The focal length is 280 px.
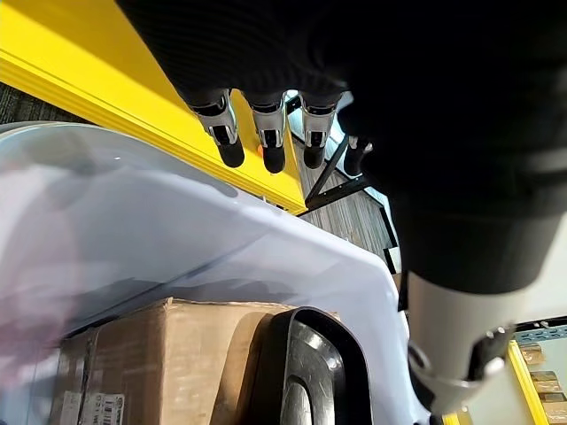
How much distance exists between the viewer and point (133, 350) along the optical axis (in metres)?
0.19

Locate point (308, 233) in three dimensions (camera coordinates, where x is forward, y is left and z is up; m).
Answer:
(0.207, -0.014, -0.004)

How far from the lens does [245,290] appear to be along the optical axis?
0.27m

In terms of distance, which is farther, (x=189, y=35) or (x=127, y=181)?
(x=127, y=181)

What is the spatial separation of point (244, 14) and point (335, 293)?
335mm

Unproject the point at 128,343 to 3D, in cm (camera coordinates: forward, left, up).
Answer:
(19.1, 11.0, -7.9)

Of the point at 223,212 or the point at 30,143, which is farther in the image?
the point at 223,212

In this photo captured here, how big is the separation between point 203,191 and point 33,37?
403 millimetres

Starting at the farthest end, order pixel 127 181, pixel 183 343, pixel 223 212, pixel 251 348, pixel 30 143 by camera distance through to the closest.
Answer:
1. pixel 251 348
2. pixel 183 343
3. pixel 223 212
4. pixel 127 181
5. pixel 30 143

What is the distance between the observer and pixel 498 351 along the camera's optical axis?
0.212ft

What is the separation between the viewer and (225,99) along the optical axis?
4.74 inches

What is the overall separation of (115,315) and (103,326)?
0.035ft

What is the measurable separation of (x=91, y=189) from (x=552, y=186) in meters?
0.14

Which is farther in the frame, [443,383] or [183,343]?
[183,343]

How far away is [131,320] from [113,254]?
6.7 cm

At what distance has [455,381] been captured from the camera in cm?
7.0

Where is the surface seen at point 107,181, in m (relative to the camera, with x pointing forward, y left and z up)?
(0.108, 0.071, 0.018)

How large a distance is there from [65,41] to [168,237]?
407 mm

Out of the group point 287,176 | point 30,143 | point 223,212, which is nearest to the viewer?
point 30,143

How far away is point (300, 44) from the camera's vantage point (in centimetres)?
6.0

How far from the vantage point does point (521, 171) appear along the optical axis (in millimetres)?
46

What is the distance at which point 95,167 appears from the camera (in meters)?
0.10

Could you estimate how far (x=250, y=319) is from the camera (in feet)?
0.78
